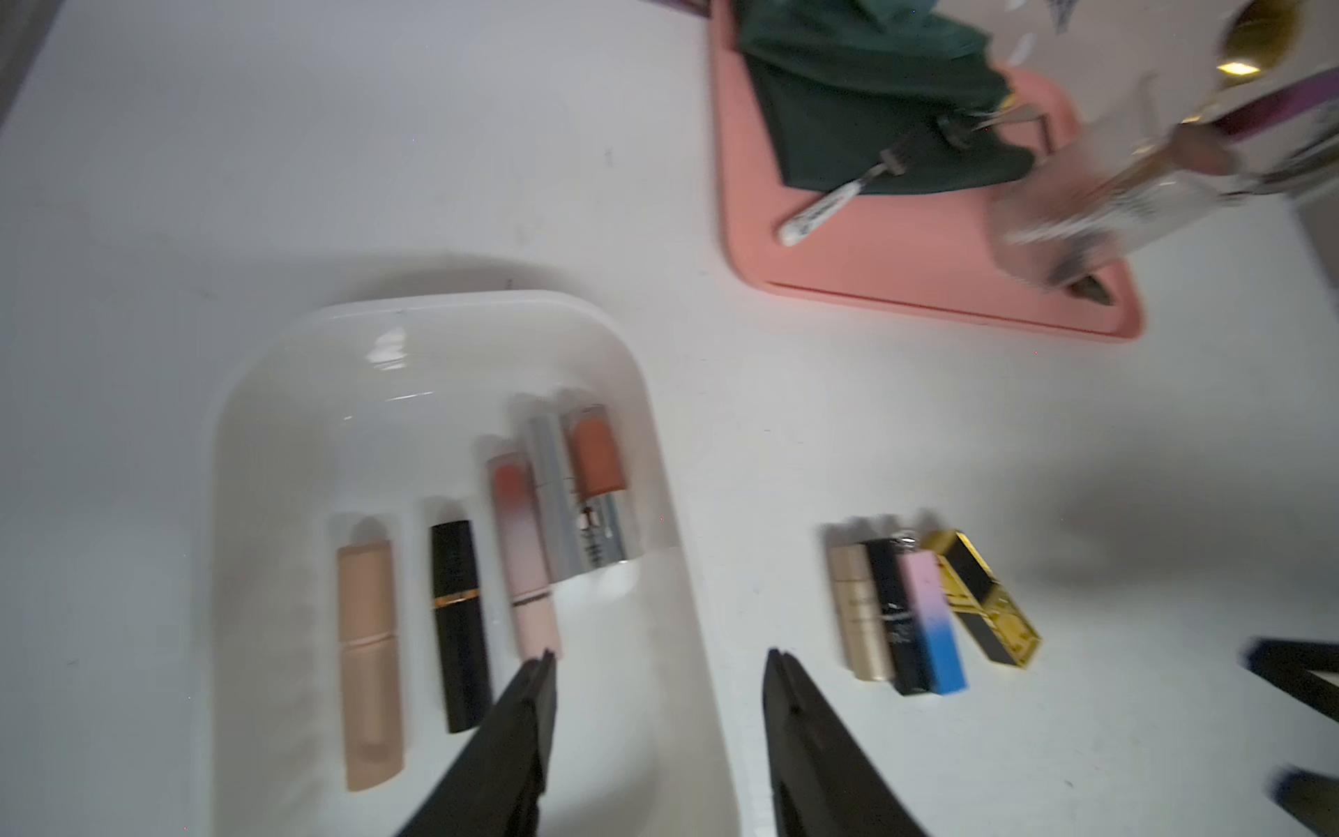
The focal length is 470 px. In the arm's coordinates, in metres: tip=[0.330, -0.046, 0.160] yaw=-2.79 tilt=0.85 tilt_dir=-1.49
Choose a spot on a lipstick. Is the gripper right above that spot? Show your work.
Lipstick: at (602, 483)
Going straight down, the gripper lands at: (575, 626)
Error right in the image: about 0.008 m
Error up in the image: about 0.061 m
Image right, in the arm's axes = (cos(yaw), sin(yaw)) = (cos(-2.79), sin(-2.79)) = (-0.939, -0.344)
Image up, in the arm's axes = (-sin(yaw), cos(yaw)) = (0.344, -0.939)
Move = error right * image right + error up * image up = 0.008 * (-0.939, -0.344) + 0.061 * (0.344, -0.939) = (0.013, -0.060) m
Goal = tip + move = (0.330, -0.046) + (0.013, -0.060) = (0.343, -0.106) m
Distance to move = sqrt(0.013^2 + (-0.060)^2) = 0.061 m
Lined up (within 0.02 m)? 0.061 >= 0.02, so no
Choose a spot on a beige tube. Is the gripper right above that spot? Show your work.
Beige tube: at (369, 658)
Going straight down, the gripper lands at: (575, 626)
Error right in the image: about -0.083 m
Error up in the image: about -0.008 m
Image right, in the arm's axes = (cos(yaw), sin(yaw)) = (cos(-2.79), sin(-2.79)) = (-0.939, -0.344)
Image up, in the arm's axes = (-sin(yaw), cos(yaw)) = (0.344, -0.939)
Move = error right * image right + error up * image up = -0.083 * (-0.939, -0.344) + (-0.008) * (0.344, -0.939) = (0.075, 0.036) m
Goal = tip + move = (0.330, -0.046) + (0.075, 0.036) = (0.405, -0.010) m
Distance to move = sqrt(0.075^2 + 0.036^2) = 0.083 m
Lined up (within 0.02 m)? 0.083 >= 0.02, so no
